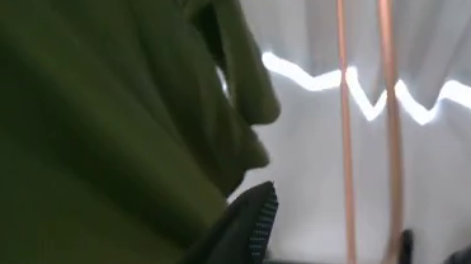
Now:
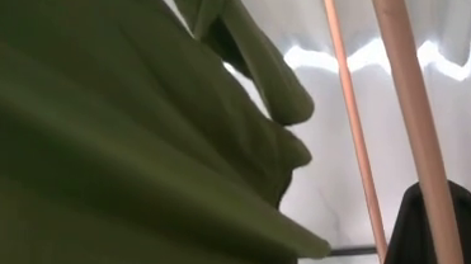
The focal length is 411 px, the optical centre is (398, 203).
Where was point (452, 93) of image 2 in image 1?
[414, 133]
